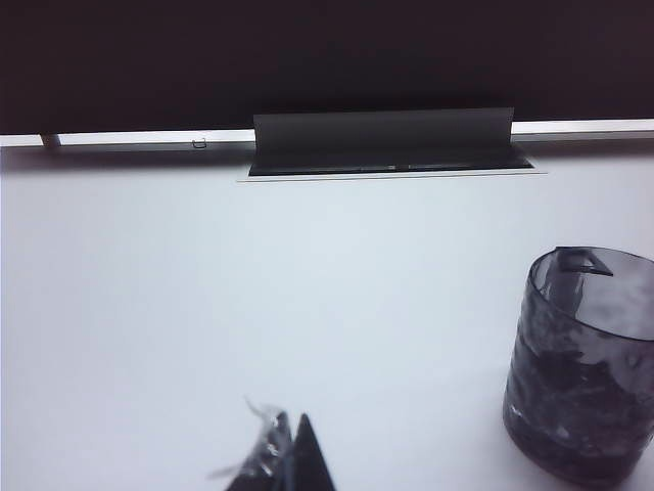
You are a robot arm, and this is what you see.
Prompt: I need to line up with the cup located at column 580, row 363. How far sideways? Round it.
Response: It's 5 inches to the right.

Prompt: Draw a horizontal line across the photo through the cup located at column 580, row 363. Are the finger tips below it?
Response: Yes.

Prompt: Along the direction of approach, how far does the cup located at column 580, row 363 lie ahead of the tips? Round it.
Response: 4 inches or so.

